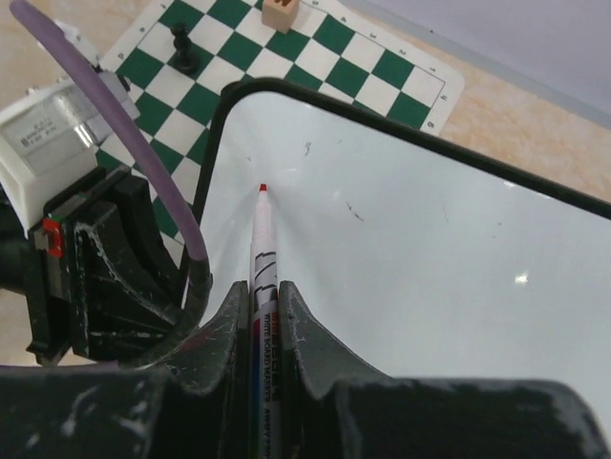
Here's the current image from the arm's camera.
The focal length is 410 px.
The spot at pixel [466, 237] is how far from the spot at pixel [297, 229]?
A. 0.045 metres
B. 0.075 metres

B. 0.075 metres

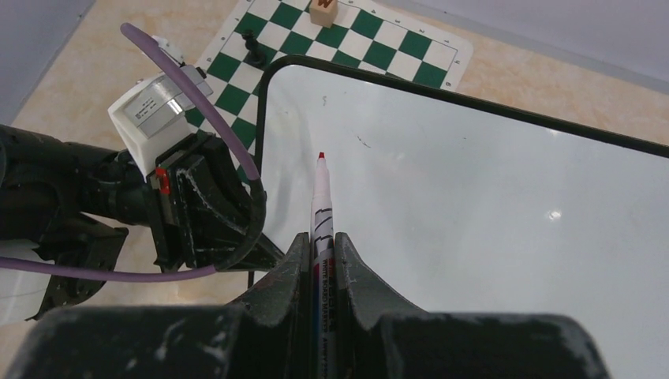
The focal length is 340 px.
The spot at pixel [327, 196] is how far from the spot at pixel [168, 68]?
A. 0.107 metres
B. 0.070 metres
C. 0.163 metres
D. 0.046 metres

A. 0.107 metres

